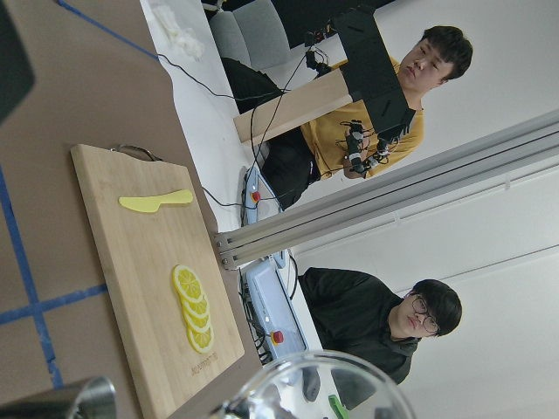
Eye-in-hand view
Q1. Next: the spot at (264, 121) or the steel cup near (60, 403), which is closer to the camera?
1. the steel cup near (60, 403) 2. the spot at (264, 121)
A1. 1. the steel cup near (60, 403)

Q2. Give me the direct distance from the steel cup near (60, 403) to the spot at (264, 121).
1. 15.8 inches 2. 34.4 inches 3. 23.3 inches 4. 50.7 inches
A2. 4. 50.7 inches

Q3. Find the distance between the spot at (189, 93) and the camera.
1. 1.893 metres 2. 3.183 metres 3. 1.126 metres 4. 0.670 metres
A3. 3. 1.126 metres

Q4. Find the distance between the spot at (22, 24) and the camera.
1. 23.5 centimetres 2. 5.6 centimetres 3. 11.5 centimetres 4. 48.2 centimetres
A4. 4. 48.2 centimetres

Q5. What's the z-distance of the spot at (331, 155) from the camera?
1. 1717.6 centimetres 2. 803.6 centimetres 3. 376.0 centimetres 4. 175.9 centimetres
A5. 4. 175.9 centimetres

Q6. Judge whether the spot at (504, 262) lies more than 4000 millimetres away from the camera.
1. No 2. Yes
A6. 1. No

